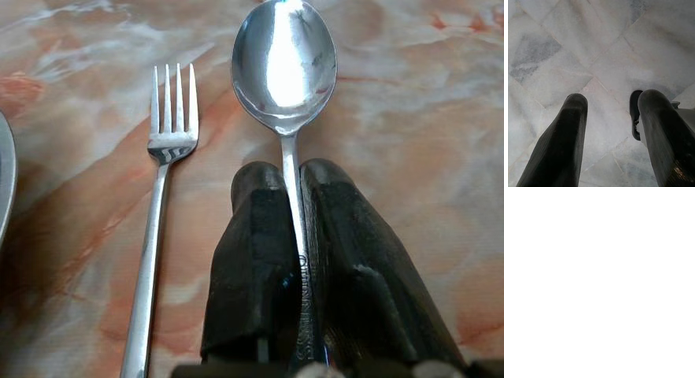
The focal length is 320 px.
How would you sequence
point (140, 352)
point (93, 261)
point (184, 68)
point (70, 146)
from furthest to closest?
point (184, 68) → point (70, 146) → point (93, 261) → point (140, 352)

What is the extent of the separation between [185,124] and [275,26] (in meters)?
0.065

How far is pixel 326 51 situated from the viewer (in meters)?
0.130

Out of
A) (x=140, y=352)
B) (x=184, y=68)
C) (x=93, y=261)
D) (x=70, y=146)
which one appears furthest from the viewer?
(x=184, y=68)

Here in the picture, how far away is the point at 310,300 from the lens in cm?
7.3

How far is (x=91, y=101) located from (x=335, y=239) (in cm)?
16.8

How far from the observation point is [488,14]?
0.602ft

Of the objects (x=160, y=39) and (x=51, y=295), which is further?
(x=160, y=39)

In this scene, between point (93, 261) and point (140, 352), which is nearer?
point (140, 352)

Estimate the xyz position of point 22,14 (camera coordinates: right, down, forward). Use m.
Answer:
(-0.176, -0.134, 0.245)

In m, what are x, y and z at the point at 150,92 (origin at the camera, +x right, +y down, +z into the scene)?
(-0.057, -0.054, 0.180)

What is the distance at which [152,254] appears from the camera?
0.119 m

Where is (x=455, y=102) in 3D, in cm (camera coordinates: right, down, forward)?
(10.0, -4.2, 15.4)

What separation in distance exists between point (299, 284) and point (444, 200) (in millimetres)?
92

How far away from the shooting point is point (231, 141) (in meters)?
0.150

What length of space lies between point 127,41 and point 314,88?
0.146m

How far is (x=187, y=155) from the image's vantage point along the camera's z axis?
0.493 ft

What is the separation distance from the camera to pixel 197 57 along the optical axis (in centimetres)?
19.5

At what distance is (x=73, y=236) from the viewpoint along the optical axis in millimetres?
129

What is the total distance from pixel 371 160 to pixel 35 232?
145 millimetres

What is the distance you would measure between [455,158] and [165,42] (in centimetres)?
17.9

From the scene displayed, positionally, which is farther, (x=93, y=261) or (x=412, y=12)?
(x=412, y=12)

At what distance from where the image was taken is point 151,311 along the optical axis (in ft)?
0.353
